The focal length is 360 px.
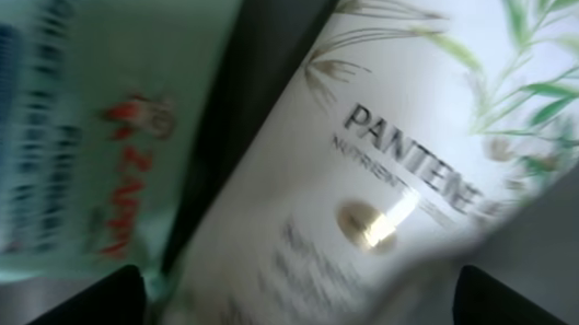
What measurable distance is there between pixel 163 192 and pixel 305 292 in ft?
0.149

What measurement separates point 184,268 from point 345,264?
0.138 feet

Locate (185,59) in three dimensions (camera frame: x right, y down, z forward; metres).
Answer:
(-0.025, -0.025, 0.087)

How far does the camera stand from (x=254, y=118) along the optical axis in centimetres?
10.5

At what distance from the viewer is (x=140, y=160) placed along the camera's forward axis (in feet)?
0.290

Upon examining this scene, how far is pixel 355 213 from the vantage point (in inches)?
2.97

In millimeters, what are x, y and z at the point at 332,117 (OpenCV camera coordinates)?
(9, -10, 76)

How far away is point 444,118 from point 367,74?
18 millimetres

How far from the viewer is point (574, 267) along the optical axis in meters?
0.097

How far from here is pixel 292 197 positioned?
0.079 m

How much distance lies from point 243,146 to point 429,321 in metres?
0.077

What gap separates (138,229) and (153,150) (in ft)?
0.071

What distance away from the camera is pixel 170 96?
0.288ft

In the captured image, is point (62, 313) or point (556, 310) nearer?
point (62, 313)

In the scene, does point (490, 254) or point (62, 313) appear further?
point (490, 254)

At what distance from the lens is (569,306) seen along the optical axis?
3.91 inches

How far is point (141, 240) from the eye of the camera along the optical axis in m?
0.095

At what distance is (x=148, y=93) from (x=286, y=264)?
0.051 meters

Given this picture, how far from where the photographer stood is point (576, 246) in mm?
95

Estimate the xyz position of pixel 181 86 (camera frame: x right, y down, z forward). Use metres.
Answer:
(-0.027, -0.019, 0.089)

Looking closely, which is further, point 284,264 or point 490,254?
point 490,254
